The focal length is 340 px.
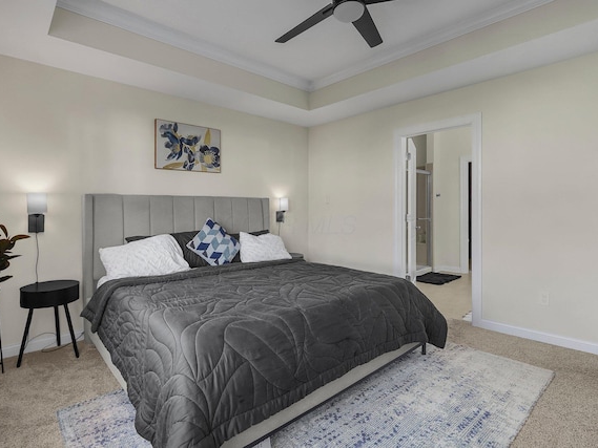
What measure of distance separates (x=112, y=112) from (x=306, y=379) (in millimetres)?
3023

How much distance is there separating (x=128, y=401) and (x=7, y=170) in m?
2.13

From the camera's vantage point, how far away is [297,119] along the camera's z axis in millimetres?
4662

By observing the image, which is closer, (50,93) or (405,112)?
(50,93)

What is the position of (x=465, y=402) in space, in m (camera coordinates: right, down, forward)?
(1.01, 1.09, 2.11)

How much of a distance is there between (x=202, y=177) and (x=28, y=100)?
1688 millimetres

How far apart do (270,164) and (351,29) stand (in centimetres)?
206

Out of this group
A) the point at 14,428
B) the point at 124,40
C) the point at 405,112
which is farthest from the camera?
the point at 405,112

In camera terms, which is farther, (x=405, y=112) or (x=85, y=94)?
(x=405, y=112)

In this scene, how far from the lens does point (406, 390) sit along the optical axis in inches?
87.9

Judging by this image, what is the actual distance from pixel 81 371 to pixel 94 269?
947 millimetres

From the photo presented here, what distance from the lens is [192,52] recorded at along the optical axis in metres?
3.17

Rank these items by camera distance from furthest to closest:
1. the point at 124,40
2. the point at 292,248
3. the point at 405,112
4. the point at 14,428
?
the point at 292,248, the point at 405,112, the point at 124,40, the point at 14,428

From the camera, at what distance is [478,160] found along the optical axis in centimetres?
347

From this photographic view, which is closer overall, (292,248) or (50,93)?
(50,93)

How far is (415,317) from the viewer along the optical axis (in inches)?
101

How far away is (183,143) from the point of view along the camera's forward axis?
373 cm

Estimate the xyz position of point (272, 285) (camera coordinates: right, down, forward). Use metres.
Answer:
(-0.19, 0.45, 2.49)

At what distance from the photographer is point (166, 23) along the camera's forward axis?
2.85 metres

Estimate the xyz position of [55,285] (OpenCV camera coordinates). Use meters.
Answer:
(-1.94, 0.49, 2.66)

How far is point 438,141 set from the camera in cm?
634

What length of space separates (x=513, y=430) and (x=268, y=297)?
151 centimetres

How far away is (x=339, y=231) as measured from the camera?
190 inches
